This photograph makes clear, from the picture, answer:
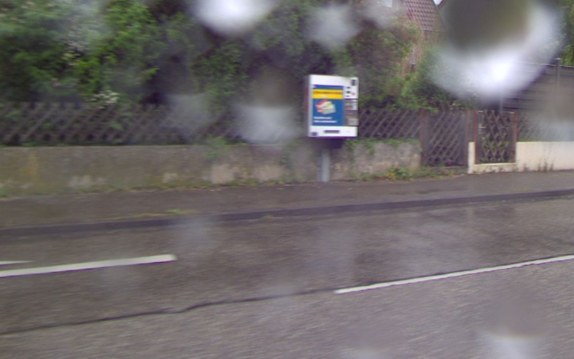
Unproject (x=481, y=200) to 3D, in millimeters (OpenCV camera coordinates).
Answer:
(3181, 340, 9637)

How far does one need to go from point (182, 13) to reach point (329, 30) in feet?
8.51

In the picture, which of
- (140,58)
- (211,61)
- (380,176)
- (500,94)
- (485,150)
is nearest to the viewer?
(140,58)

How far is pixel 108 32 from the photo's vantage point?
9.28m

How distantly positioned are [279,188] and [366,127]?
7.07 ft

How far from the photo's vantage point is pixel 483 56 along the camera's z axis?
16.6 m

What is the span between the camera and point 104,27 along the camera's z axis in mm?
9246

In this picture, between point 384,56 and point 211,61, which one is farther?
point 384,56

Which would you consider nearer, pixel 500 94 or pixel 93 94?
pixel 93 94

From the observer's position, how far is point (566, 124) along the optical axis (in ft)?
45.8

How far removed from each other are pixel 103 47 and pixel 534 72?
9.81 m

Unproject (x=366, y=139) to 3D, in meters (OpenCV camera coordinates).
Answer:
(1.48, -0.70, 11.13)

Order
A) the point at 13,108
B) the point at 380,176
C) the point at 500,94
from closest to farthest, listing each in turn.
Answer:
the point at 13,108, the point at 380,176, the point at 500,94

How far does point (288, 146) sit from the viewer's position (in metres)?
10.5

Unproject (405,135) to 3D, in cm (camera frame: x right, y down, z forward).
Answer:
(231, -80, 1157)

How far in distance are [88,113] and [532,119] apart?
359 inches

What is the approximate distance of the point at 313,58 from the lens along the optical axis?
35.9 ft

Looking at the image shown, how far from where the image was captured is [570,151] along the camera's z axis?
13.4 meters

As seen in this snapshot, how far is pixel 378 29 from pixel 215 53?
3.38 m

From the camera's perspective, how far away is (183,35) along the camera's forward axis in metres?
10.4

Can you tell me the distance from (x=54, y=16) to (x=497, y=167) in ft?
28.9

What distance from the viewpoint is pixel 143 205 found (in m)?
9.58
